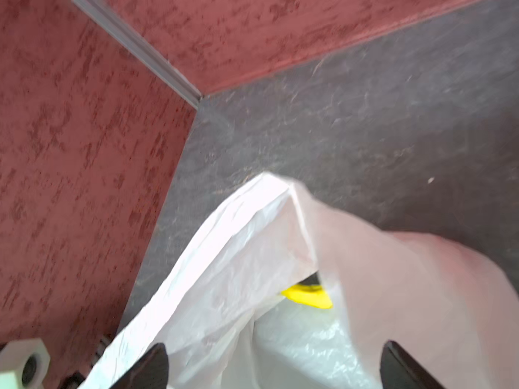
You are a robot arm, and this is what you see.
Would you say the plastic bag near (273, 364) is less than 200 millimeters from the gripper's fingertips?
No.
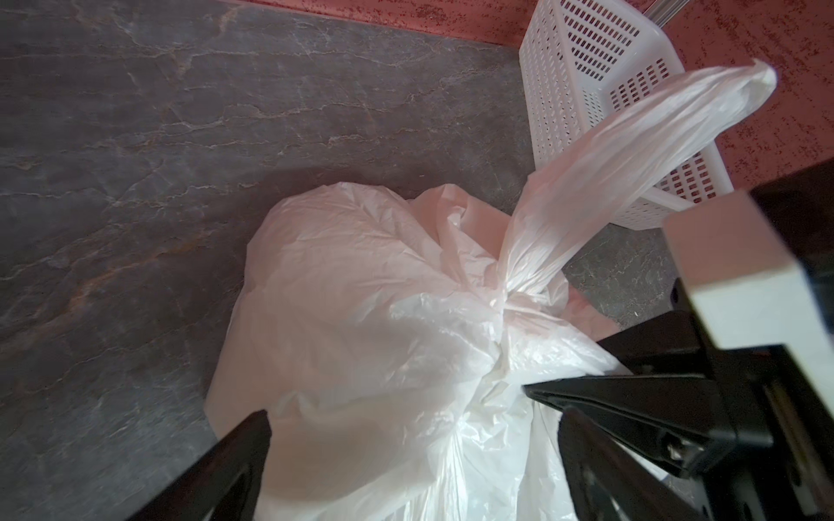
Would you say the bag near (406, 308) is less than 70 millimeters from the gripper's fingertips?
Yes.
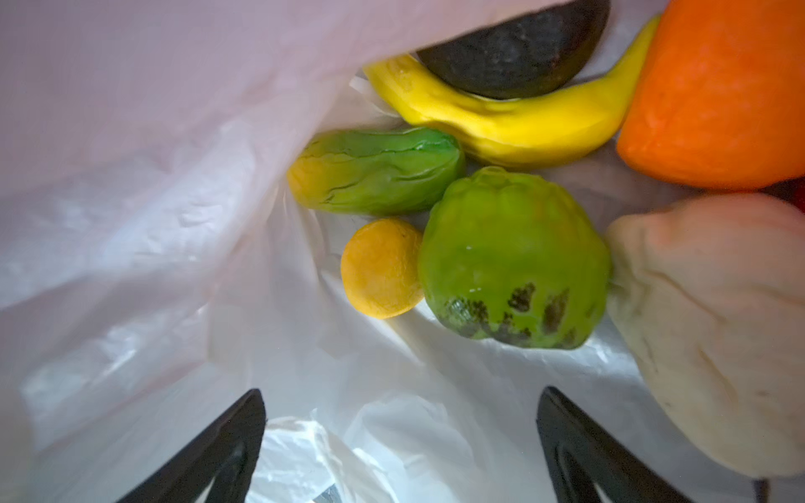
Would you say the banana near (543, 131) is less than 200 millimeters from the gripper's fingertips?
Yes.
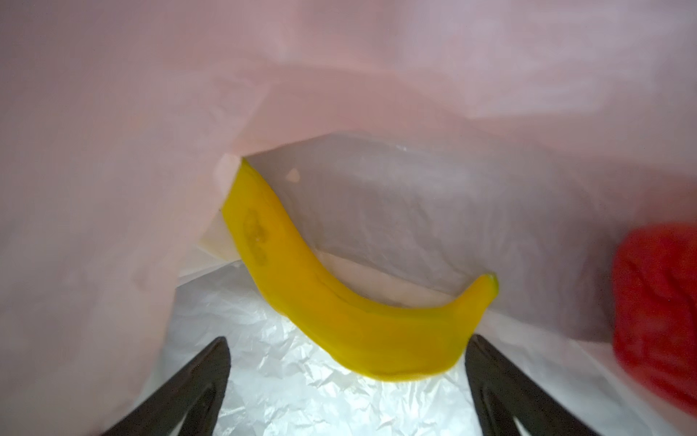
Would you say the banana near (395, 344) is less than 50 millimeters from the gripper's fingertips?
Yes.
